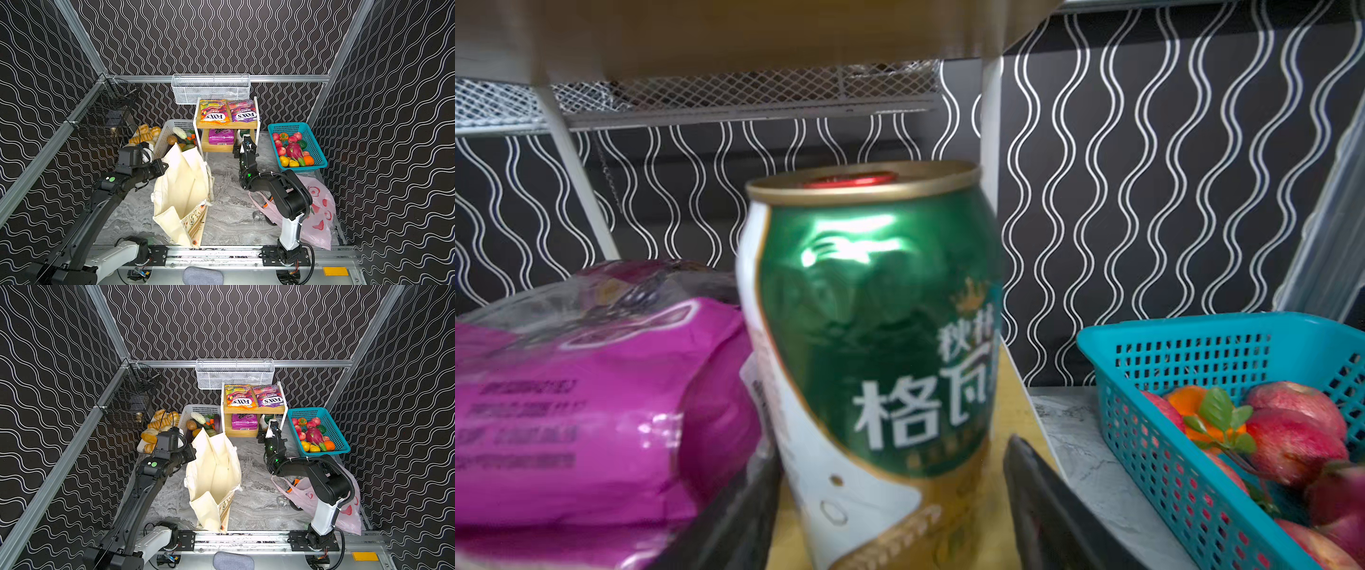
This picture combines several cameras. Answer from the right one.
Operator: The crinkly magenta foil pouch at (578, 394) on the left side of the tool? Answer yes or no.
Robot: yes
